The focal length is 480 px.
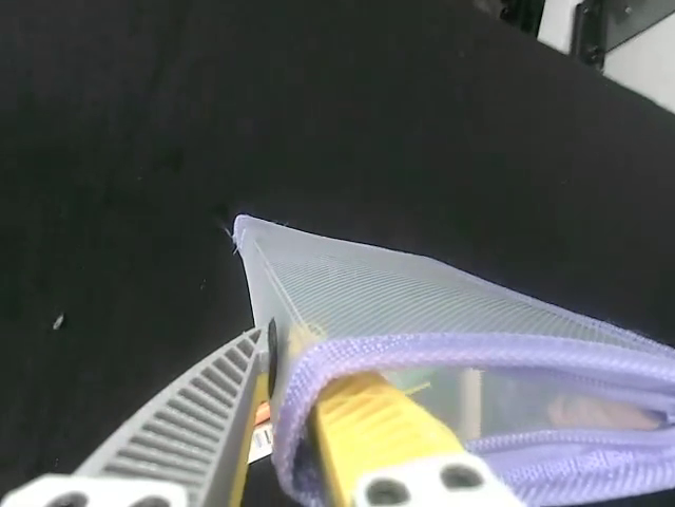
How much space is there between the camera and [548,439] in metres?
0.14

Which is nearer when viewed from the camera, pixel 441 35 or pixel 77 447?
pixel 77 447

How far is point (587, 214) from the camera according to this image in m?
0.38

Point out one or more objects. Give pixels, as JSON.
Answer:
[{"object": "pouch", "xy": [422, 301]}]

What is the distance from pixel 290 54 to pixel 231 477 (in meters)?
0.30

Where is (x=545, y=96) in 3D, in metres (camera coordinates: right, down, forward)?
(0.175, -0.119, 0.382)

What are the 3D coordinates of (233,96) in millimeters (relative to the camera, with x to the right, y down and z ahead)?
(-60, -98, 316)

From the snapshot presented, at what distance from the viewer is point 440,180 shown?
35.0 centimetres

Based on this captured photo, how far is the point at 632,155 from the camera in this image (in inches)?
15.62

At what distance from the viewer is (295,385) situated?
0.10 meters

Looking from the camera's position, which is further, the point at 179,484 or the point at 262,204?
the point at 262,204

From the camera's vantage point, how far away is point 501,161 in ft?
1.20

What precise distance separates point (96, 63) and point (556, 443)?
12.19 inches

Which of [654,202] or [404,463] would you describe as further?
[654,202]

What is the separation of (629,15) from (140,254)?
121.2 cm

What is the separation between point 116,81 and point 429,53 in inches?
8.67

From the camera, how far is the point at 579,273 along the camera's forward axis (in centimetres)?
37.0

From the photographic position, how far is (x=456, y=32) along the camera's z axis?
36.7cm
